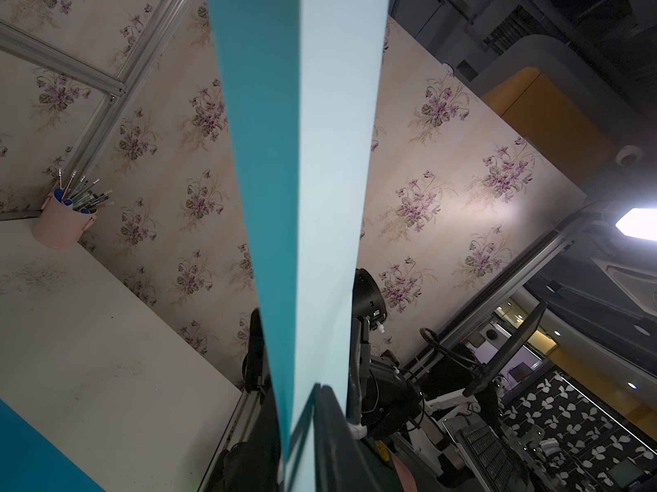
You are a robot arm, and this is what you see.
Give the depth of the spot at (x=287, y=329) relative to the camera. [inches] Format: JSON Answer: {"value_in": 2.7}
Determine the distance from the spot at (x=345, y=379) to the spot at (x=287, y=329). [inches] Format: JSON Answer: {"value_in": 2.9}
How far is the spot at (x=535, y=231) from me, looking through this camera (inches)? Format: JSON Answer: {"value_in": 28.4}
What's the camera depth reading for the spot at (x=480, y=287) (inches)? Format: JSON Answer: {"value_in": 29.7}
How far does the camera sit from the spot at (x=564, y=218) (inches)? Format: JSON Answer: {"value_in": 27.8}
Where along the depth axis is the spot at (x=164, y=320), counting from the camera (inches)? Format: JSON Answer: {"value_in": 31.1}
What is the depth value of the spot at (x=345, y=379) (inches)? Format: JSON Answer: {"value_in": 5.1}
